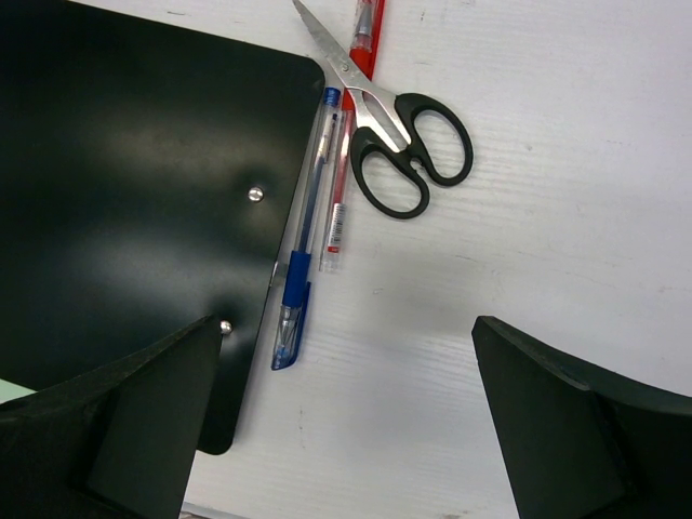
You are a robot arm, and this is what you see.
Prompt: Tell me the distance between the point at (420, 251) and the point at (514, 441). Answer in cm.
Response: Around 11.8 cm

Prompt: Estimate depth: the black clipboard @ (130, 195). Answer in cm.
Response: Around 22.8 cm

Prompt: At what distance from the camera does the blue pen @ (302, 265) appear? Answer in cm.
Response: Around 22.0 cm

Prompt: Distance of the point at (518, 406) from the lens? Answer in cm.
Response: Around 11.1 cm

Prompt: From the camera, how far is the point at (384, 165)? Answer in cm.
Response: Around 21.6 cm

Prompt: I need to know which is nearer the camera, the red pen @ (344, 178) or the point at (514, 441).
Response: The point at (514, 441)

